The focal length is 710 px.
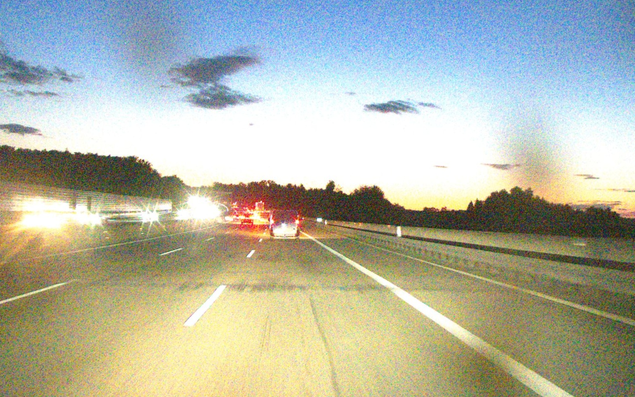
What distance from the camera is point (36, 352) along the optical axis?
7904 mm

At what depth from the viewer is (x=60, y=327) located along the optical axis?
9721mm

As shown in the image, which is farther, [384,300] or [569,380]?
[384,300]

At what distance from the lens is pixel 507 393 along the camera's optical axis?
6.57 metres

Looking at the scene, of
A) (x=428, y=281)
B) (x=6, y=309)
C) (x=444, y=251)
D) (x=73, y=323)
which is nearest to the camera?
(x=73, y=323)

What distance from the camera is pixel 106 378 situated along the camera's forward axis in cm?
677

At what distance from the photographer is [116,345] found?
8.52 meters

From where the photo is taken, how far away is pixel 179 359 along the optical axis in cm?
774

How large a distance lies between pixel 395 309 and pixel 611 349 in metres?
4.27

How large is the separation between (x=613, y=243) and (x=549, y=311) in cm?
389

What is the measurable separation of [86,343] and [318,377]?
327cm

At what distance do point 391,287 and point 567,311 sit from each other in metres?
4.74

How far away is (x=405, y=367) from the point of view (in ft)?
24.8

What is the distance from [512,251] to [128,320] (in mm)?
14855

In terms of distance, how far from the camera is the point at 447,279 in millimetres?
19108

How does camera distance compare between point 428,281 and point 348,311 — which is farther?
point 428,281

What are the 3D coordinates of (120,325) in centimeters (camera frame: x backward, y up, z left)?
(-1007, -172, 281)

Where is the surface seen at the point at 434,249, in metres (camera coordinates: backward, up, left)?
(-27.88, -1.89, -4.57)

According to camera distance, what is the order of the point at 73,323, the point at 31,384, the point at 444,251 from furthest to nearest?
the point at 444,251
the point at 73,323
the point at 31,384

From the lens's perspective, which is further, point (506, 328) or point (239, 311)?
point (239, 311)

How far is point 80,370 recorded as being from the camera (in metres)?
7.09

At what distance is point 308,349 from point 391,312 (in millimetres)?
3779

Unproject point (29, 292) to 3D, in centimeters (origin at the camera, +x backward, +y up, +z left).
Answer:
(-1395, -177, 569)
